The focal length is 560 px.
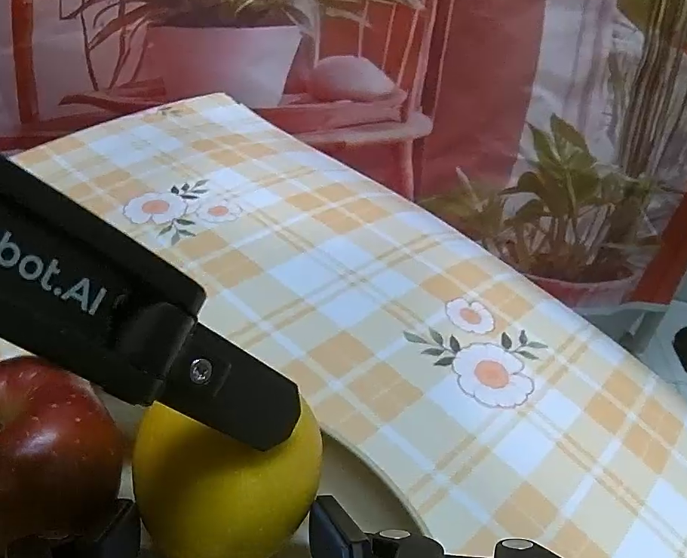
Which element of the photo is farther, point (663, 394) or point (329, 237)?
point (329, 237)

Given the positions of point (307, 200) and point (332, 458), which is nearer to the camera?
point (332, 458)

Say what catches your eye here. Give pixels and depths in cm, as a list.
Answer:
- red apple (21,450): 11.9 cm
- plate (391,488): 16.3 cm

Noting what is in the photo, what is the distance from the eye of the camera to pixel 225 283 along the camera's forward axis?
10.84 inches

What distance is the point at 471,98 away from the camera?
0.582 meters

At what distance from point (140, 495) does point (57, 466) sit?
0.023 metres

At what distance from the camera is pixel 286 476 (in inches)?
4.87

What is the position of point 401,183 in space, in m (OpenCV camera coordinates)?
(0.067, -0.107, 0.627)

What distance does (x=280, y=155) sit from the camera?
0.398m

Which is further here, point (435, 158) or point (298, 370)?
point (435, 158)

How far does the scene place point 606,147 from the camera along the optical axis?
0.633 m

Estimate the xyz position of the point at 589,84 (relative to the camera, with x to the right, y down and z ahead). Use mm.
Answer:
(291, -231, 584)

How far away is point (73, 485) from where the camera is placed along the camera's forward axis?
12.1cm

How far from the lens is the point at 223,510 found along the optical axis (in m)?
0.115

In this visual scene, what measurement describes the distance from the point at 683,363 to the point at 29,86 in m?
1.219

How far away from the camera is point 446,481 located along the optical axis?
0.660ft

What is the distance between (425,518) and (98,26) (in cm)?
48.4

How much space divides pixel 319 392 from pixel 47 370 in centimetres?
11.5
